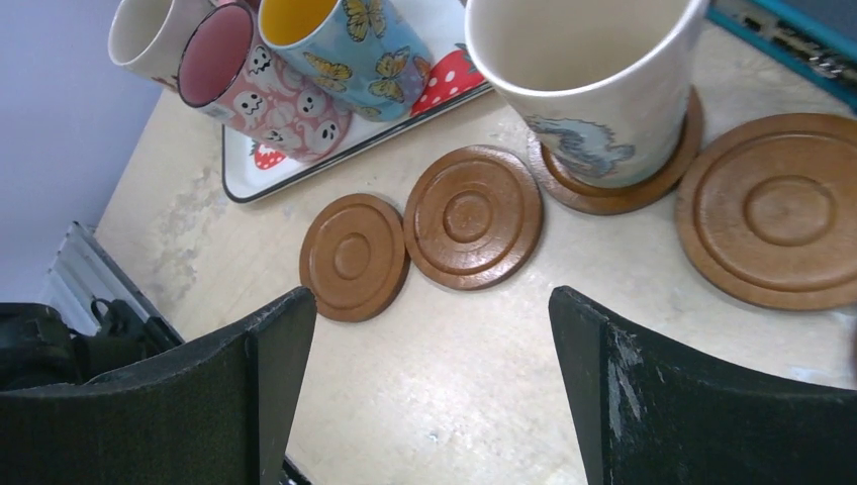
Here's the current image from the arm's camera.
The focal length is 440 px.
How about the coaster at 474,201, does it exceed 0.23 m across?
no
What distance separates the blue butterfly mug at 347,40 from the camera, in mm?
293 mm.
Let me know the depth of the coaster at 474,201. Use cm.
About 32.8 cm from the camera.
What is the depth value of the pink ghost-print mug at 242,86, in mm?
314 mm, roughly.
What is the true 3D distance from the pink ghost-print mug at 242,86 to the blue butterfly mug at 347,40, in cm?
My estimate is 8.6 cm.
